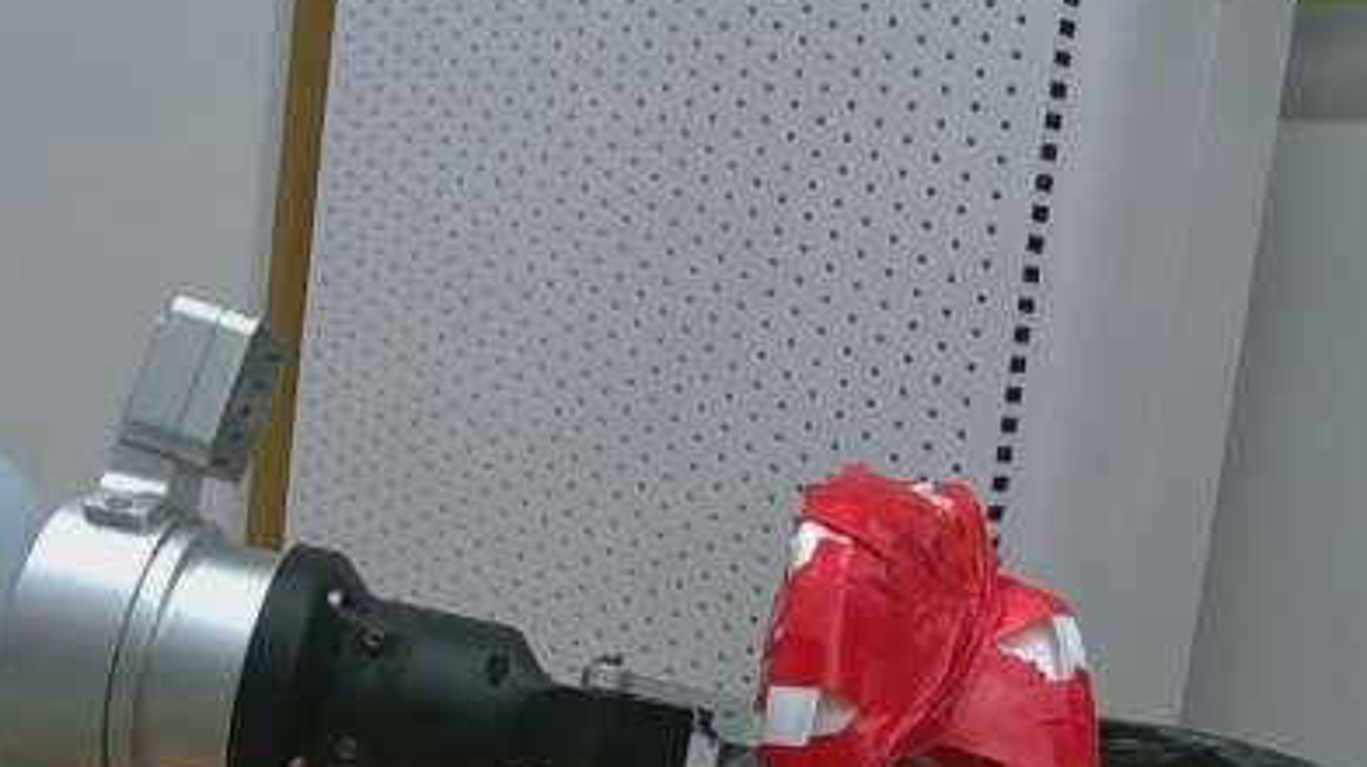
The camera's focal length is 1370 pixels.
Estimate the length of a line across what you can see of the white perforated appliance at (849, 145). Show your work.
Real span ≈ 59.3 cm
Endpoints: (332, 93), (1262, 188)
Span in pixels = √((1262 - 332)² + (188 - 93)²) = 935 px
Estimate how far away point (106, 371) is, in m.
1.023
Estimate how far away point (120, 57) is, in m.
1.011
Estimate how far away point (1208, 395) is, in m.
0.817
